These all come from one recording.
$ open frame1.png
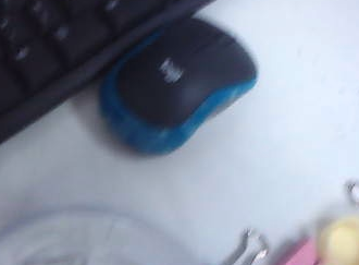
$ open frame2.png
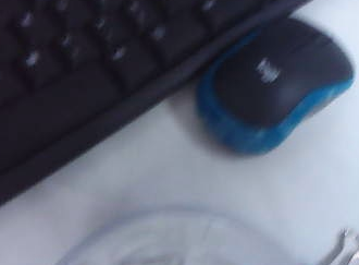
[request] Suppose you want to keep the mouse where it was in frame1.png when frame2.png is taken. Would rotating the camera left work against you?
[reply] Yes
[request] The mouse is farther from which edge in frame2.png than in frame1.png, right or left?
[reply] Left
